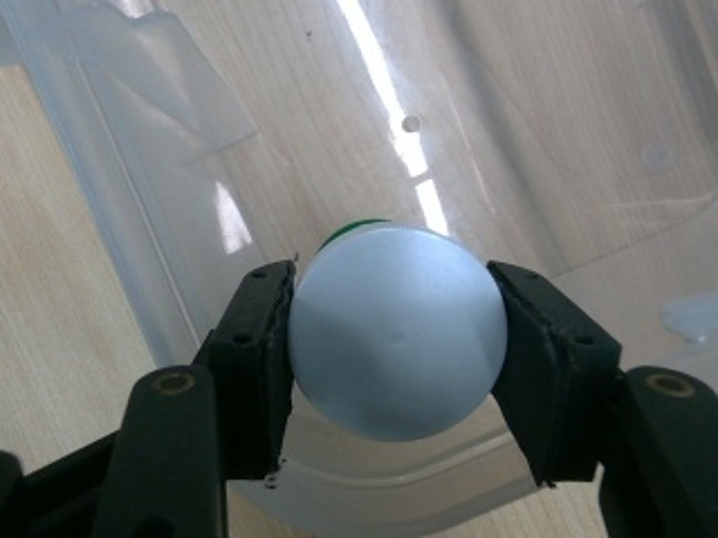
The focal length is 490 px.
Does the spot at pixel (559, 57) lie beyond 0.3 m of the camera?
No.
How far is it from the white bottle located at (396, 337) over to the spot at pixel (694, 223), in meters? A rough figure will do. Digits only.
0.16
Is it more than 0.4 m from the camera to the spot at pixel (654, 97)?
No.
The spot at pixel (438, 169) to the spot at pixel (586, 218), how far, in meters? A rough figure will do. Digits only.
0.06
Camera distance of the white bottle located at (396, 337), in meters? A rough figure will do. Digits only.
0.08
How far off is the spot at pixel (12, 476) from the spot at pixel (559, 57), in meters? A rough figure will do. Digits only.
0.19
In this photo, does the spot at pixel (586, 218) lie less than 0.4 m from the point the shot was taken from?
Yes.
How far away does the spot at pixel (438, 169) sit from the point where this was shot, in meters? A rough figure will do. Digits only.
0.18
